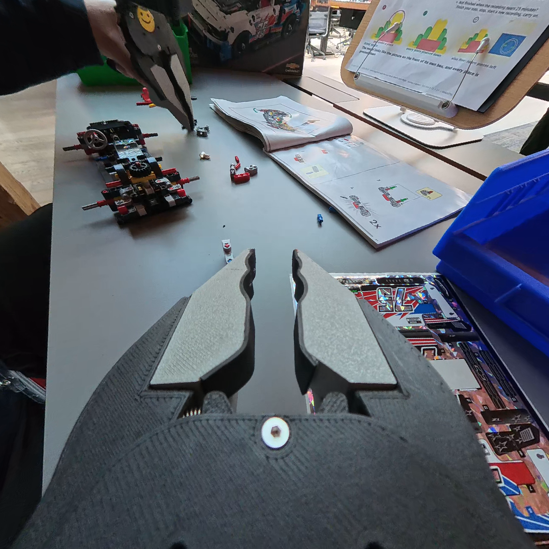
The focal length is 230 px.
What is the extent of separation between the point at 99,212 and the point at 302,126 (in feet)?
1.233

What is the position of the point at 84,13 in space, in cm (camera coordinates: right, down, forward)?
(-25.7, -35.4, 31.2)

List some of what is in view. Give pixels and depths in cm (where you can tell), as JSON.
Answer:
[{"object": "open instruction booklet", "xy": [326, 161], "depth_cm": 37.0}, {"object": "blue bin", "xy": [505, 253]}, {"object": "partly built car chassis", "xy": [130, 169], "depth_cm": 23.3}, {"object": "sticker sheet", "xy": [446, 356], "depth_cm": 18.3}, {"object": "blue pin", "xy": [320, 219], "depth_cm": 27.9}]

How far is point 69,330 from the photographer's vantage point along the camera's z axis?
0.182 meters

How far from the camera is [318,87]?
68.3 cm

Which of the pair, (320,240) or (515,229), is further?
(515,229)

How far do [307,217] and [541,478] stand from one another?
0.892 feet

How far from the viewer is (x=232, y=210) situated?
28.9cm

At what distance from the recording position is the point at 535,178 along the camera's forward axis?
212mm

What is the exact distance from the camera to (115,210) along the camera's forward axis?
0.274 metres

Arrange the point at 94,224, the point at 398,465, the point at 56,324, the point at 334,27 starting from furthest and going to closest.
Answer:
1. the point at 334,27
2. the point at 94,224
3. the point at 56,324
4. the point at 398,465

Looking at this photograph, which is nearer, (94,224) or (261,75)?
(94,224)

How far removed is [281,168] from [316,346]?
34.8 cm

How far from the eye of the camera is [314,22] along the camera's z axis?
12.778 ft

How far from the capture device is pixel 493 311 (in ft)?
0.673

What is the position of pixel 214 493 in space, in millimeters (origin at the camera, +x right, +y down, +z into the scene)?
(-11, 39, 42)

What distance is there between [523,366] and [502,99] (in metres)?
0.385

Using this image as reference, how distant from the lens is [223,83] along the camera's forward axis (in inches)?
25.89
